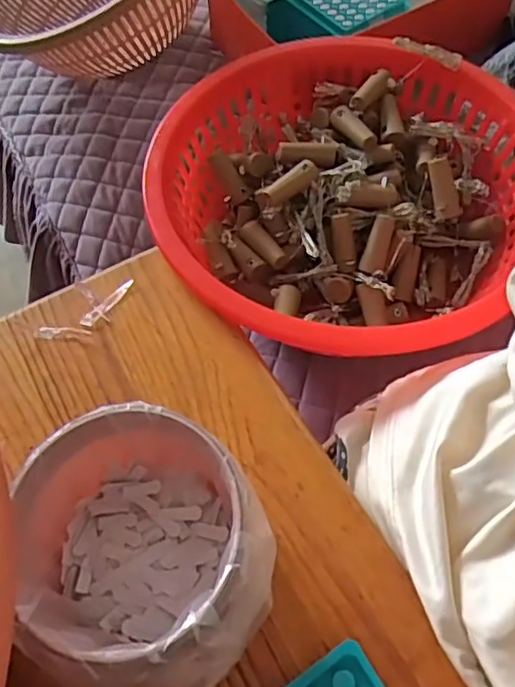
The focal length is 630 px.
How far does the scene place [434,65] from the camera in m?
0.541

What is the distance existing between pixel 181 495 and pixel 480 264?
1.101 ft

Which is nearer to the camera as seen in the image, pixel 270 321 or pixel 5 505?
pixel 5 505

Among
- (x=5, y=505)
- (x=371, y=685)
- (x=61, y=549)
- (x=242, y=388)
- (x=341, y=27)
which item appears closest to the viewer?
(x=5, y=505)

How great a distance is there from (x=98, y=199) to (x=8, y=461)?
12.75 inches

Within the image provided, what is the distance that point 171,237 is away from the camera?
18.09 inches

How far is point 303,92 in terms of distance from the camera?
0.590 metres

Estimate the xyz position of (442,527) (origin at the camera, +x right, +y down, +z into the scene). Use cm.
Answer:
(10.3, 10.1, 35.6)

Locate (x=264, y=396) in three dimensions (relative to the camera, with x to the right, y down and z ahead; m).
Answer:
(0.005, 0.035, 0.418)

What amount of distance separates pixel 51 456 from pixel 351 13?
0.533 metres

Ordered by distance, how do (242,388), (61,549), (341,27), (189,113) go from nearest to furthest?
(61,549), (242,388), (189,113), (341,27)

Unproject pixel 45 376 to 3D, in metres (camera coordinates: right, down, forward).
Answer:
(-0.145, 0.022, 0.431)

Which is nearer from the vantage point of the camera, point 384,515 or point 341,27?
point 384,515

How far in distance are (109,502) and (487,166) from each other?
1.388 ft

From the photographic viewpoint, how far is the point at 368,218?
0.536 meters

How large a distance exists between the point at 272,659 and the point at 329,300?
0.277 m

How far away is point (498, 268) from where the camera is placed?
1.674 feet

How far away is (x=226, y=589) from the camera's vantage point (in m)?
0.283

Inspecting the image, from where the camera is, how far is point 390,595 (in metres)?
0.358

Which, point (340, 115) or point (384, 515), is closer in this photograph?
point (384, 515)

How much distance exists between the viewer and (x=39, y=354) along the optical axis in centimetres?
43.8

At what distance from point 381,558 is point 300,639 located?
6.3cm

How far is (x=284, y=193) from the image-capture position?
0.523 m
